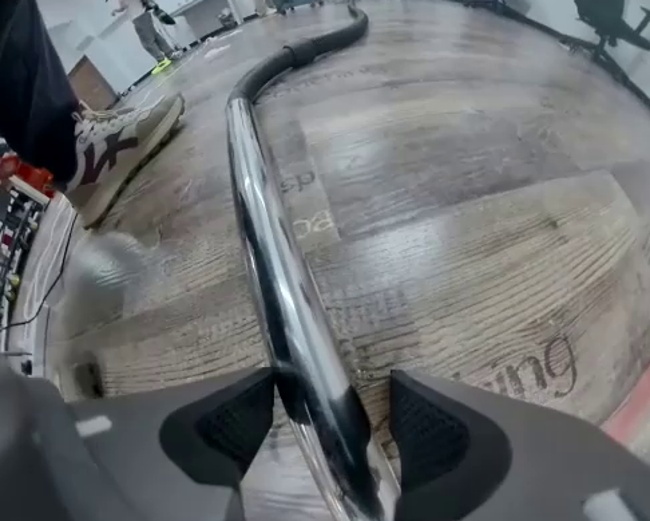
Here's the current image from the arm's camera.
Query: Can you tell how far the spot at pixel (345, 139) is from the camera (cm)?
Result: 19.1 centimetres
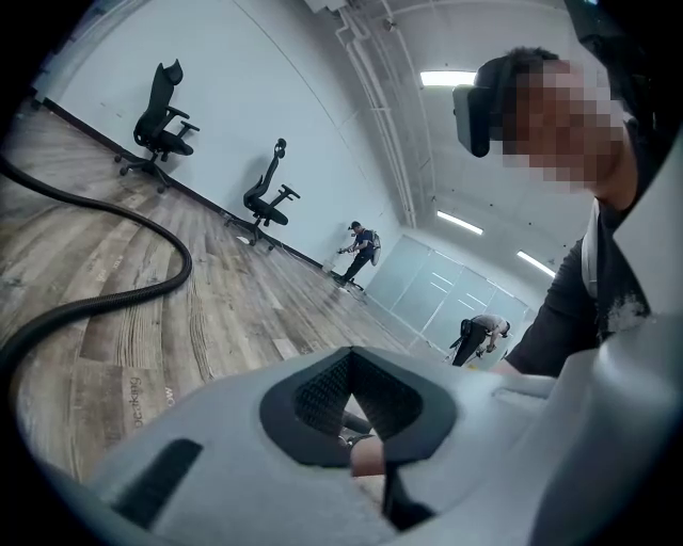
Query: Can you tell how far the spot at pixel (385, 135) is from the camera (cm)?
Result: 235.5 centimetres
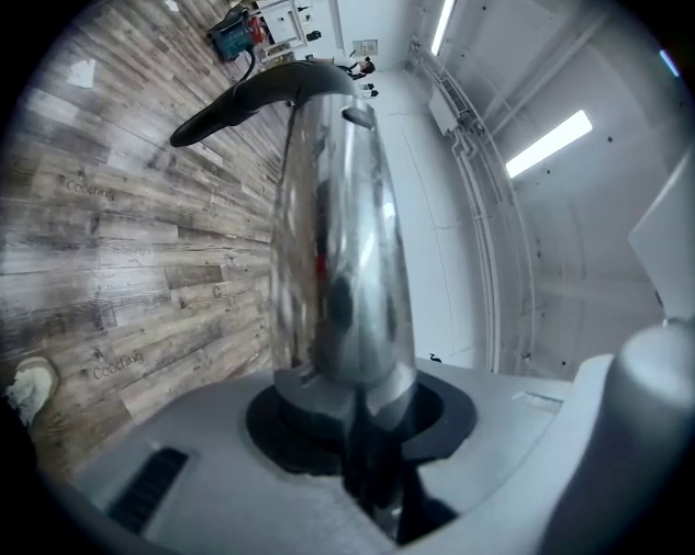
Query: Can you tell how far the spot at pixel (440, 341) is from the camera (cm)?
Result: 279.6 centimetres
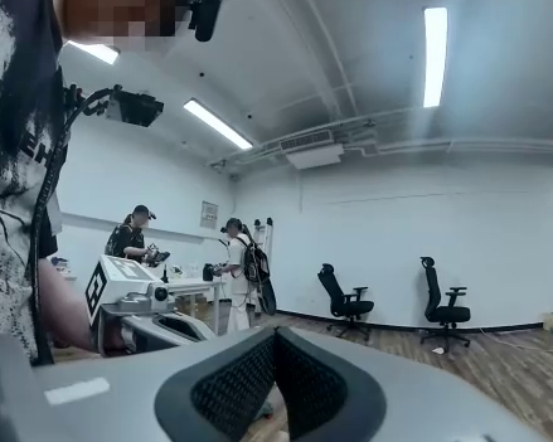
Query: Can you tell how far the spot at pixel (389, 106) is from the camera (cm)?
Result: 252.6 centimetres
